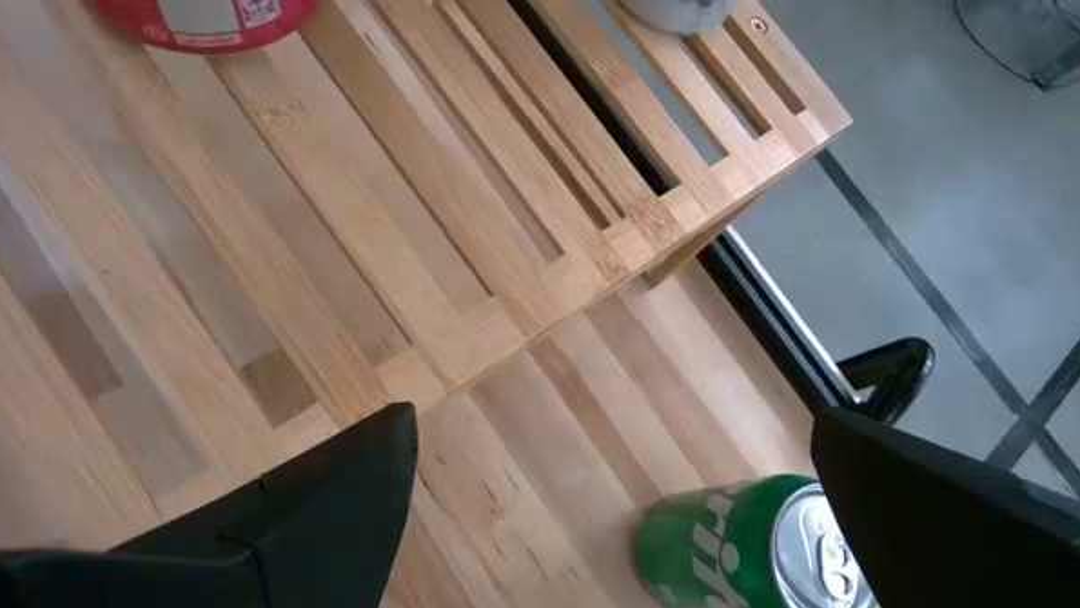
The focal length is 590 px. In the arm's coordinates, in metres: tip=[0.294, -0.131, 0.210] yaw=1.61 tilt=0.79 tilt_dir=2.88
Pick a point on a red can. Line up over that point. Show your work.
Red can: at (189, 26)
Spot straight below the gripper: (472, 514)
Error right in the picture ~ -0.103 m
Error up in the picture ~ 0.099 m
Picture right, in the arm's axes = (cos(yaw), sin(yaw)) = (cos(1.61), sin(1.61)) = (-0.039, 0.999)
Picture up, in the arm's axes = (-sin(yaw), cos(yaw)) = (-0.999, -0.039)
Move = error right * picture right + error up * picture up = -0.103 * (-0.039, 0.999) + 0.099 * (-0.999, -0.039) = (-0.095, -0.107) m
New position = tip + move = (0.294, -0.131) + (-0.095, -0.107) = (0.199, -0.238) m
Length of the move = sqrt((-0.095)**2 + (-0.107)**2) = 0.143 m
Already lined up (within 0.02 m)? 0.143 >= 0.02, so no
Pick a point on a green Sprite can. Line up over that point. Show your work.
Green Sprite can: at (746, 565)
Spot straight below the gripper: (472, 514)
Error right in the picture ~ 0.093 m
Error up in the picture ~ -0.024 m
Picture right, in the arm's axes = (cos(yaw), sin(yaw)) = (cos(1.61), sin(1.61)) = (-0.039, 0.999)
Picture up, in the arm's axes = (-sin(yaw), cos(yaw)) = (-0.999, -0.039)
Move = error right * picture right + error up * picture up = 0.093 * (-0.039, 0.999) + (-0.024) * (-0.999, -0.039) = (0.020, 0.094) m
New position = tip + move = (0.294, -0.131) + (0.020, 0.094) = (0.314, -0.037) m
Length of the move = sqrt(0.020**2 + 0.094**2) = 0.096 m
Already lined up (within 0.02 m)? 0.096 >= 0.02, so no
